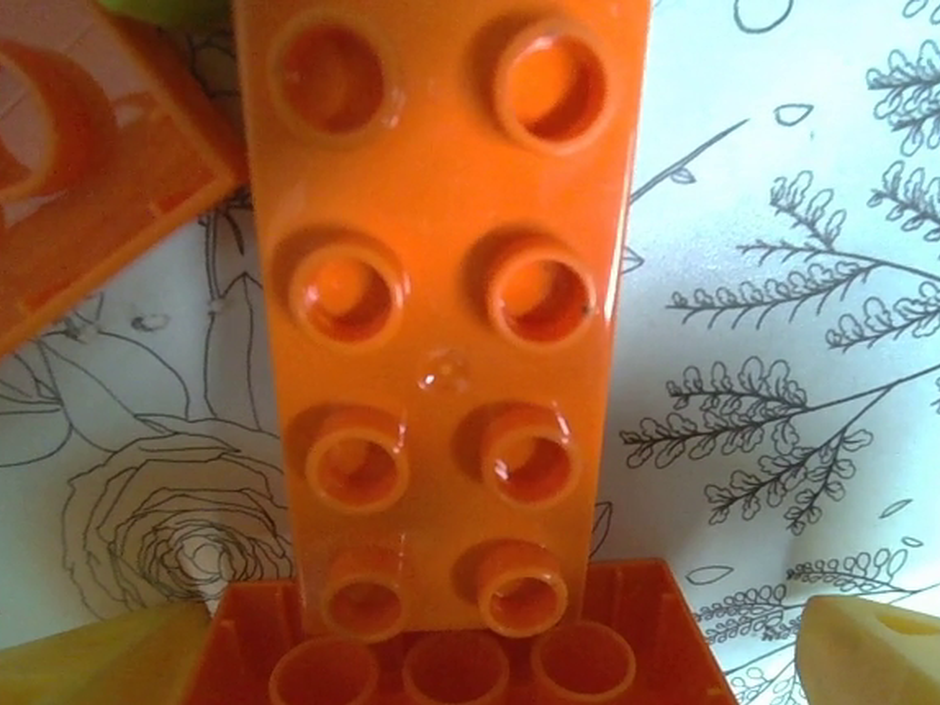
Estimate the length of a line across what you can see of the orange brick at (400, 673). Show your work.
Real size ≈ 6.2 cm
Edge pixels: (194, 673), (721, 673)
Apparent size = 721 - 194 = 527 px
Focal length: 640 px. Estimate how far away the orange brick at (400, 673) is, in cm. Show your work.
Depth = focal length × real size / apparent size = 640 × 6.2 / 527 = 7.5 cm
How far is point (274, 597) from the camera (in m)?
0.086
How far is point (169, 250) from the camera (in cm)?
7.1
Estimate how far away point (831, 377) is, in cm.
8.4
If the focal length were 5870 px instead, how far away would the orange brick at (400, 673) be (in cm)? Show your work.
Depth = focal length × real size / apparent size = 5870 × 6.2 / 527 = 69.1 cm
